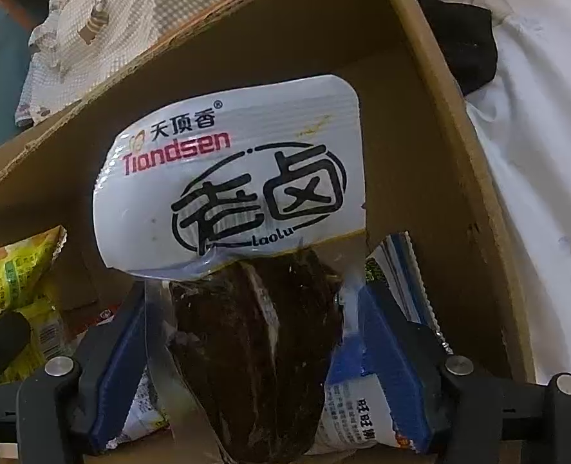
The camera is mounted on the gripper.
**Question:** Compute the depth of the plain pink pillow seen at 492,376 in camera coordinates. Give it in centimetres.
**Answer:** I can't answer that: there isn't a plain pink pillow in the photo.

**Question:** At which pixel can you see the white-topped packet, and how far away, in centimetres?
**Answer:** 248,249, 9.9cm

**Question:** Where in the image do you see the box, and how far from the camera (in centimetres)?
**Answer:** 273,37, 12.7cm

